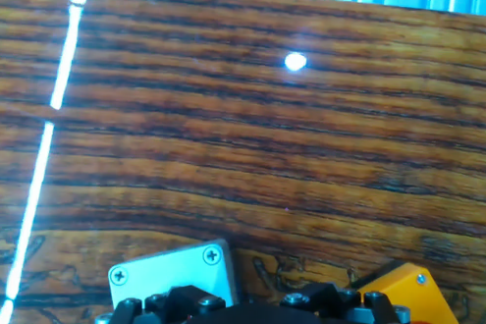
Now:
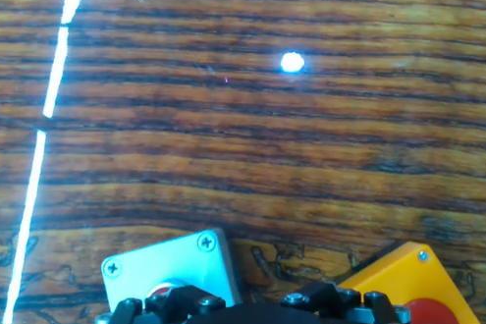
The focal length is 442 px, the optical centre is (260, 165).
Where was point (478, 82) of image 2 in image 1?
[484, 107]
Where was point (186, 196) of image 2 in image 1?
[191, 204]
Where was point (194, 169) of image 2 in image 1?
[201, 177]
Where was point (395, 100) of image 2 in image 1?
[402, 120]
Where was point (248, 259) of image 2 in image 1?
[250, 270]
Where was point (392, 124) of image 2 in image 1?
[397, 143]
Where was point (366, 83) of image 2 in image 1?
[374, 102]
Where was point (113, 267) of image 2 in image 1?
[120, 275]
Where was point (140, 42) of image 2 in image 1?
[154, 49]
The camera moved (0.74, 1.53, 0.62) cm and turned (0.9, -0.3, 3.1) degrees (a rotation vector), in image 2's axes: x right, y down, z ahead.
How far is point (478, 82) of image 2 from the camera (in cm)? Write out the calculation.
Match in image 1: (484, 107)
Lens distortion: small
With the camera's turn undone = (484, 107) rotated by (-0.9, 0.3, -3.1) degrees = (483, 102)
Disparity in y = 102 − 82 = 20 px
Pixels from centre = 102 − 165 = -63 px
Depth = (focal length × move down − pixels from centre × move ahead) ÷ disparity = (442 × 1.53 − (-63) × 0.62) ÷ 20 = (676.26 − (-39.06)) ÷ 20 = 715.32 ÷ 20 = 35.8 cm
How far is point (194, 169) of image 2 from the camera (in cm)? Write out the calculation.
Match in image 1: (201, 177)
Lens distortion: small
With the camera's turn undone = (201, 177) rotated by (-0.9, 0.3, -3.1) degrees = (204, 187)
Disparity in y = 187 − 169 = 18 px
Pixels from centre = 187 − 165 = 22 px
Depth = (focal length × move down − pixels from centre × move ahead) ÷ disparity = (442 × 1.53 − 22 × 0.62) ÷ 18 = (676.26 − 13.64) ÷ 18 = 662.62 ÷ 18 = 36.8 cm
